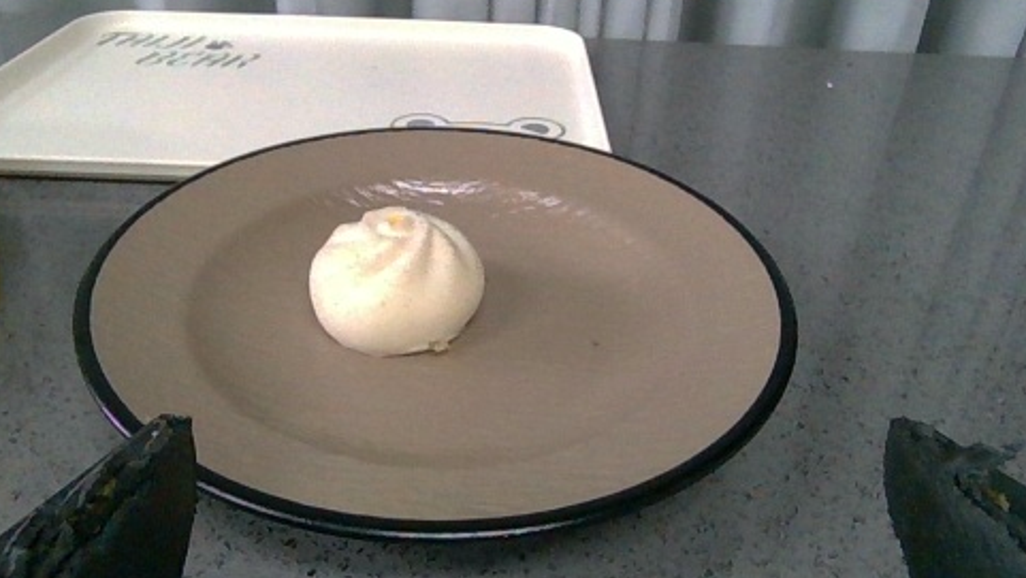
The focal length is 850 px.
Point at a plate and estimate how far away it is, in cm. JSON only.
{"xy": [626, 352], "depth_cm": 27.6}
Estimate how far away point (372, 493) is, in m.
0.197
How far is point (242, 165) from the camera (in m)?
0.333
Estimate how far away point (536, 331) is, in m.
0.297
